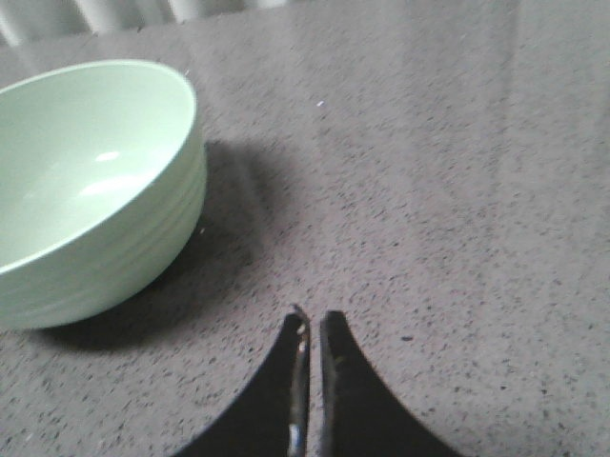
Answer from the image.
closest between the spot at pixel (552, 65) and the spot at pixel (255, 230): the spot at pixel (255, 230)
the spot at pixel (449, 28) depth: 471mm
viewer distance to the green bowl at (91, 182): 359mm
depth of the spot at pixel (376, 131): 373mm
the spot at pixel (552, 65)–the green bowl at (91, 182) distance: 383mm
